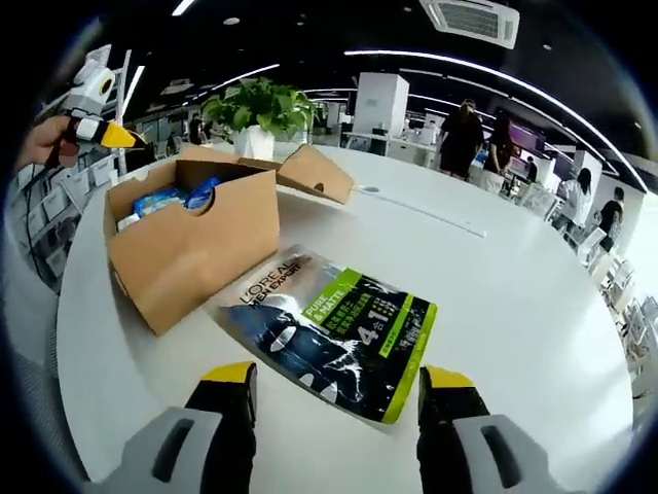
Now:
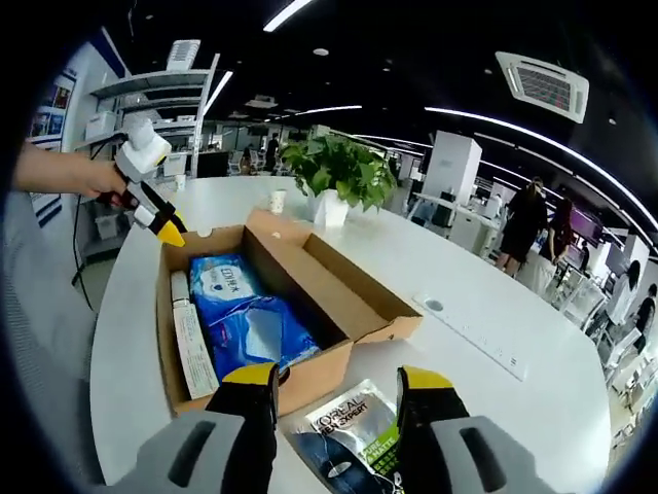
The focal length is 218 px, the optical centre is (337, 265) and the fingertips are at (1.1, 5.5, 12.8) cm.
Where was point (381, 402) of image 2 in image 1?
[319, 262]
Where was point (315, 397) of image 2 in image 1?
[243, 270]
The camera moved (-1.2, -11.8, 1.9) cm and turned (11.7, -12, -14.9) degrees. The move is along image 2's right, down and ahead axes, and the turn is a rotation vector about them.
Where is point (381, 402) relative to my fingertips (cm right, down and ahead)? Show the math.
Same point in image 1: (319, 262)
Lens distortion: too large to triangulate
Depth: about 21.2 cm
Right of the camera: about 5.1 cm
Down from the camera: about 16.0 cm
Offset = (right, down, depth) - fingertips = (5.1, 16.0, 21.2) - (1.1, 5.5, 12.8) = (4.0, 10.5, 8.4) cm
Between the fingers? no
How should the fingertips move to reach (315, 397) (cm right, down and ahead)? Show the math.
Same point in image 1: (243, 270)
Lens distortion: too large to triangulate
Depth: about 19.7 cm
Right of the camera: about -2.3 cm
Down from the camera: about 13.9 cm
Offset = (right, down, depth) - fingertips = (-2.3, 13.9, 19.7) - (1.1, 5.5, 12.8) = (-3.4, 8.4, 6.9) cm
Between the fingers? no
